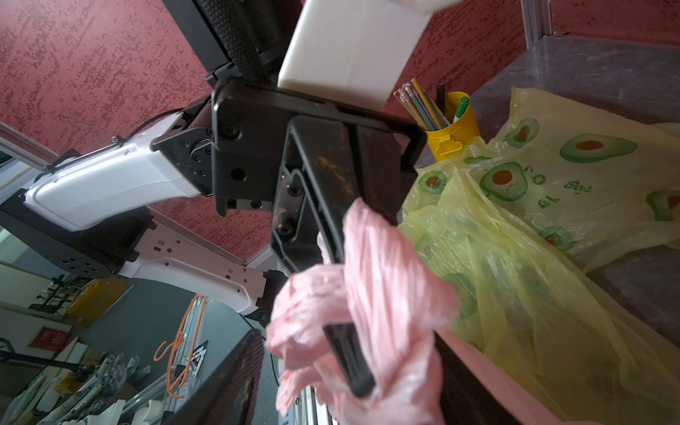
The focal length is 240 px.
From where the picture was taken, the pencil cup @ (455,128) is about 0.408 m away.
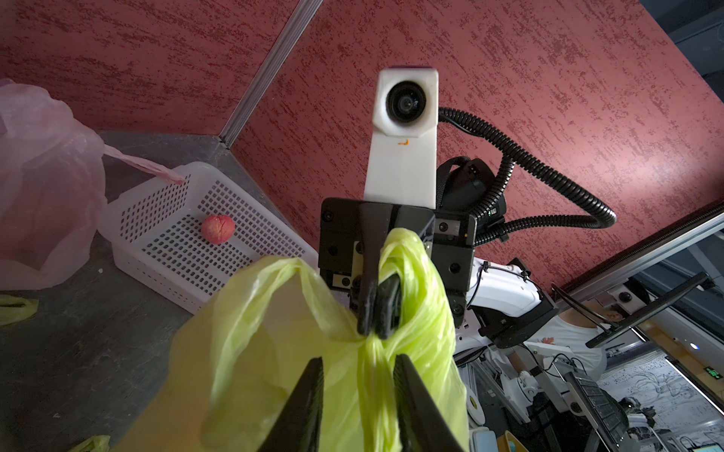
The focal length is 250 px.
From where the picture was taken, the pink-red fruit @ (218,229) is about 0.528 m away.
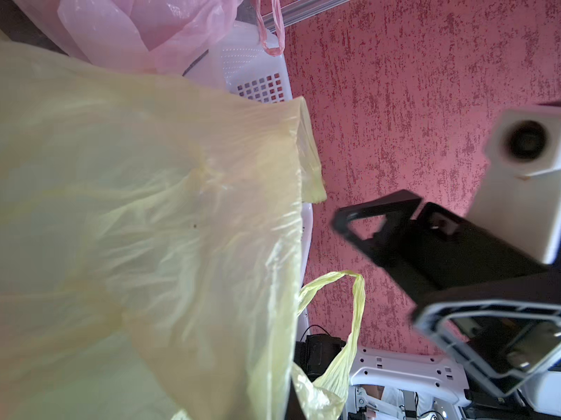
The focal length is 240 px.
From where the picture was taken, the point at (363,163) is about 0.700 m away.
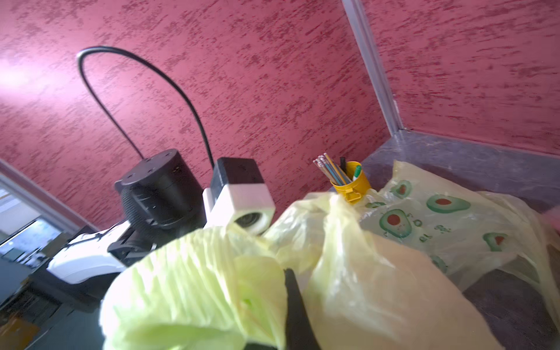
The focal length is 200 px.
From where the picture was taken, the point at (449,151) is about 0.547 m away.
